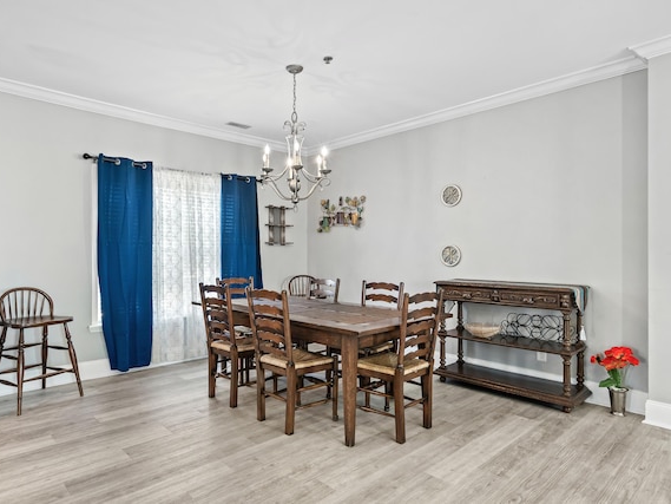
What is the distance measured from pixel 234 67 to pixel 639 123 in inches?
128

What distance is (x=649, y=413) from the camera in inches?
132

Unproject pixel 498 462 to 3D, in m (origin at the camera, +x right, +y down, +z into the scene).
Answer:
(0.98, 1.26, 2.73)

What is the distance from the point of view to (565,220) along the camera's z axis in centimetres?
398

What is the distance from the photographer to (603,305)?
12.4 ft

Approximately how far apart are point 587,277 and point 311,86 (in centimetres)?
290

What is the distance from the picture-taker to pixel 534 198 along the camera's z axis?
417 centimetres

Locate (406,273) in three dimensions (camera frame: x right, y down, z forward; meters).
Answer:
(0.81, 0.24, 5.21)

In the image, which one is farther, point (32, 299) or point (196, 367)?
point (196, 367)

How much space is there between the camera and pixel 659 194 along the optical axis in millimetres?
3317

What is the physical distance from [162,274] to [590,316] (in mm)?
4166

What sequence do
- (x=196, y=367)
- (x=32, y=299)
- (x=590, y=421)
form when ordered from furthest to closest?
(x=196, y=367) > (x=32, y=299) > (x=590, y=421)

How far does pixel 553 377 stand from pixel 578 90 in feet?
8.18

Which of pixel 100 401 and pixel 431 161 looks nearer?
pixel 100 401

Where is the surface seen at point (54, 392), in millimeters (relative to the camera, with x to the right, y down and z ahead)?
(-2517, 1258, 3952)

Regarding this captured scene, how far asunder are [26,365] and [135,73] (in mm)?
2763

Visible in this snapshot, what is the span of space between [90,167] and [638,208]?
16.1 feet

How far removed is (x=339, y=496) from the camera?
2326mm

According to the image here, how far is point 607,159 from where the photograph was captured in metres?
3.76

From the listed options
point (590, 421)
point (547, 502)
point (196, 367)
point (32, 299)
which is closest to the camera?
point (547, 502)

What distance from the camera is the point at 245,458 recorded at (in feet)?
8.95

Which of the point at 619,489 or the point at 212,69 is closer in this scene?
the point at 619,489

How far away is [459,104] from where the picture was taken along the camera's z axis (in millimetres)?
4544
